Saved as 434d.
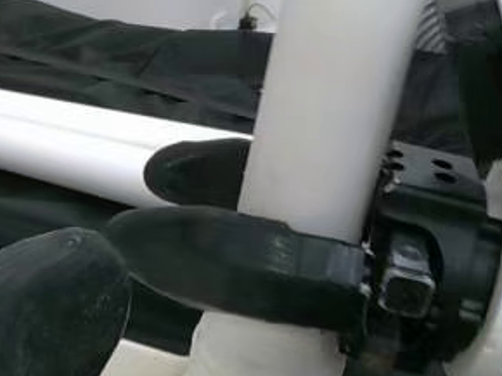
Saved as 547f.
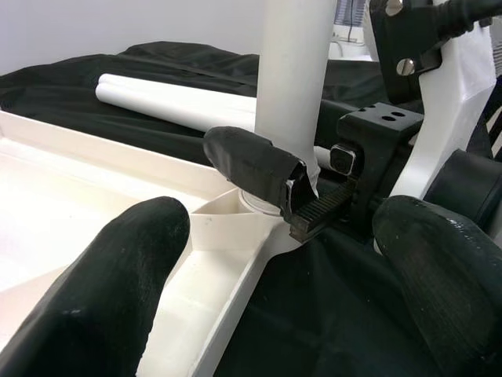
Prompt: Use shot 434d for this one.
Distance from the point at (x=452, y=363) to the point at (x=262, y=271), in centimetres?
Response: 6.2

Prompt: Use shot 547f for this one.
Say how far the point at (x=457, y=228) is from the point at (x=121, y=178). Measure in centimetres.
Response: 24.4

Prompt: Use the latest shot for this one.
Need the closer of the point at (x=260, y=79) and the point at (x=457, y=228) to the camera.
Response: point at (x=457, y=228)

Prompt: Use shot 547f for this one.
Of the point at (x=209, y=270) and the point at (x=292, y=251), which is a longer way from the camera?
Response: point at (x=292, y=251)

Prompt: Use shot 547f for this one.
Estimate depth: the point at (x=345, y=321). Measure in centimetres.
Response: 18.9

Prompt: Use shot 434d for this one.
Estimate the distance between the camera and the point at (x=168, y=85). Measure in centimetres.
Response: 50.4

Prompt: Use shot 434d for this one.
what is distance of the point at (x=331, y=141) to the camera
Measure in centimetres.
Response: 17.7

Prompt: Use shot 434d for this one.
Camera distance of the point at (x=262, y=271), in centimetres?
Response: 16.9

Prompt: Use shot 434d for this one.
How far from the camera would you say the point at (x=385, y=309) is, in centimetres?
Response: 17.6

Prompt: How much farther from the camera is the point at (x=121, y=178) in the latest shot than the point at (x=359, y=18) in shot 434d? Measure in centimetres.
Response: 8.9

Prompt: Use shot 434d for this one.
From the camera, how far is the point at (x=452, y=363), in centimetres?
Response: 18.8

